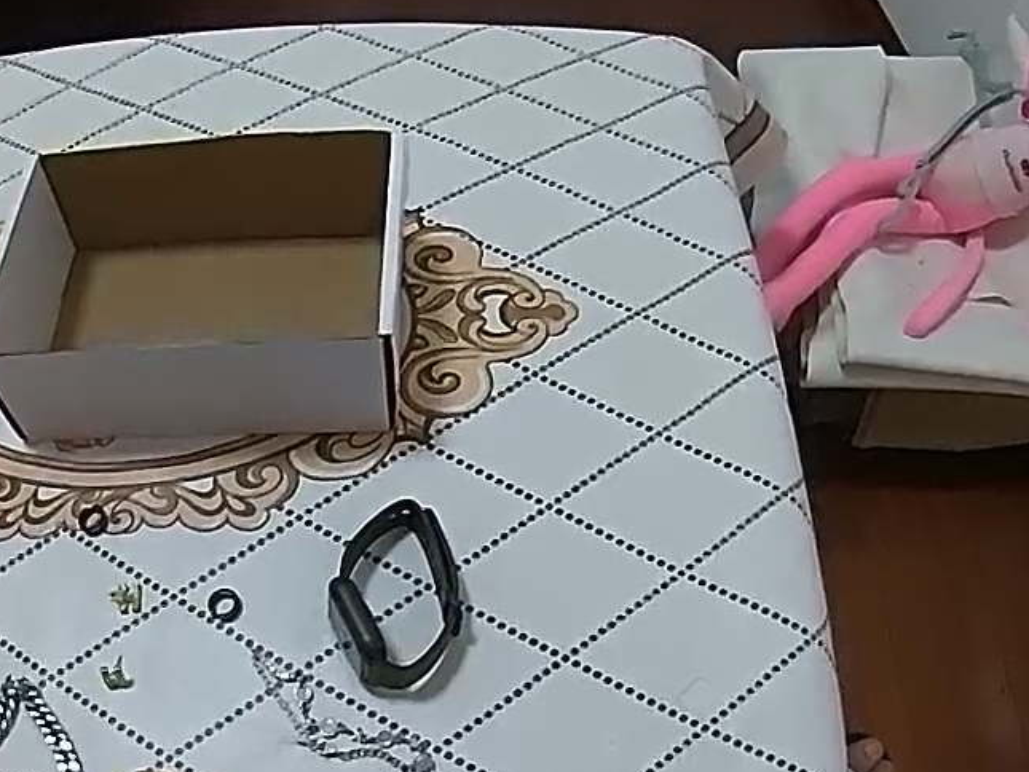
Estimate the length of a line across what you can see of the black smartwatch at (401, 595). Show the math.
True span ≈ 5.5 cm
Opposite edges: (332, 625), (459, 572)
Span in pixels = √((459 - 332)² + (625 - 572)²) = 138 px
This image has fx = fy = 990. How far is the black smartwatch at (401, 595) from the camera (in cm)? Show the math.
Distance from the camera = focal length × true span / span in pixels = 990 × 5.5 / 138 = 39.5 cm
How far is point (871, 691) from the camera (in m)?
0.853
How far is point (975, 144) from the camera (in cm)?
81.2
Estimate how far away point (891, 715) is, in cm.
84.6
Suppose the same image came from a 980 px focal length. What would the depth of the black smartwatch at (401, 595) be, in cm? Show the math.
Distance from the camera = focal length × true span / span in pixels = 980 × 5.5 / 138 = 39.1 cm
